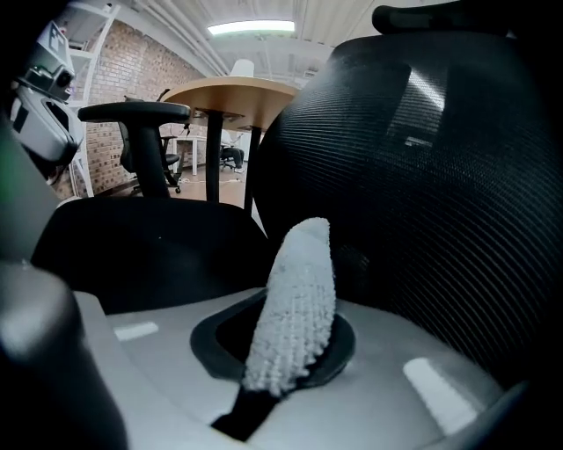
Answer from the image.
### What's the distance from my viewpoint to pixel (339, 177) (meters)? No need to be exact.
Around 0.11 m.

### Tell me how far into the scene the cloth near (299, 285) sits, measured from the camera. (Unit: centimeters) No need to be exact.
Depth: 8 cm.

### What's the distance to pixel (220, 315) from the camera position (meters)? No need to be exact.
Pixel (220, 315) sits about 0.06 m away.

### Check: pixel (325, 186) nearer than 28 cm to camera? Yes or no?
Yes

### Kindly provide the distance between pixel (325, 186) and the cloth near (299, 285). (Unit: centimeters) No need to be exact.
Roughly 9 cm.

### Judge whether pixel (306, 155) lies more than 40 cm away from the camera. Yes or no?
No

